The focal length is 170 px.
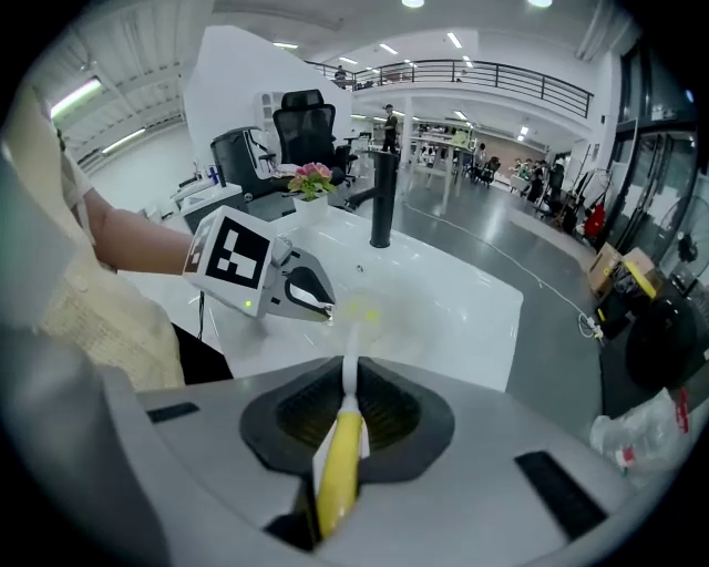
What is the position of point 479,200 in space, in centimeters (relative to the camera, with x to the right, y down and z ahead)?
(213.1, -131.4, 230.0)

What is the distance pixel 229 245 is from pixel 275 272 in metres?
0.065

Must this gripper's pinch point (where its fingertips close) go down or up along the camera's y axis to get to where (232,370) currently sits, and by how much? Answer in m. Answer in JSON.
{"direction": "down", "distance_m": 0.065}

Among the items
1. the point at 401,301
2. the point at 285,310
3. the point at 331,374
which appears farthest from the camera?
the point at 401,301

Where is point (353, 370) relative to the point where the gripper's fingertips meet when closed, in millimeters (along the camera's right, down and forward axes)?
(7, 6, -8)

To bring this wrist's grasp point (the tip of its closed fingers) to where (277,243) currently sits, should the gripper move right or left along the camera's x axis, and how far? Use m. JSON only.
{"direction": "left", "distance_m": 0.074}

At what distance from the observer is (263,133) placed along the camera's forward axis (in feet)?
6.361

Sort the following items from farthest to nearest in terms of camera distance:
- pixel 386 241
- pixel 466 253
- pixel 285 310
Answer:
pixel 466 253 → pixel 386 241 → pixel 285 310

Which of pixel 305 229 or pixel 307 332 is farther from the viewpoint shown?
pixel 305 229

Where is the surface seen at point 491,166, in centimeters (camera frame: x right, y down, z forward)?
(360.4, -292.7, 313.9)

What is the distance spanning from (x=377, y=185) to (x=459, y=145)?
1.778 m

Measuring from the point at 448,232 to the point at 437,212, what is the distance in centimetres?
49.2

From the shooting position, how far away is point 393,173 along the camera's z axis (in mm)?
253

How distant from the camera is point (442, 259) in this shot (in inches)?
12.25

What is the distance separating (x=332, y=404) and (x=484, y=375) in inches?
7.69

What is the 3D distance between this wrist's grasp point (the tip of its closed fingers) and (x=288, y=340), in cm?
13.9

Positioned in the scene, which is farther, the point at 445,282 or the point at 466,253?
the point at 466,253

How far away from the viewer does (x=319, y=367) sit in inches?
3.51

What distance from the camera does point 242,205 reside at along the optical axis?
94.9cm

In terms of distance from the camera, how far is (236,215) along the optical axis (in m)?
0.121

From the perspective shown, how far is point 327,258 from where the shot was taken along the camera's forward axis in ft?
1.149

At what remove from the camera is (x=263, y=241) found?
0.483ft

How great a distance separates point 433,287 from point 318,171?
0.368 metres

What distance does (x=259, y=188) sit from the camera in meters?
2.207

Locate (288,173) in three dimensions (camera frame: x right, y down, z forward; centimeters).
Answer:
(-48.1, -77.3, 106.7)

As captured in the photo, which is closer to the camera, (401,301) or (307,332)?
(307,332)

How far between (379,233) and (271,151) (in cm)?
317.4
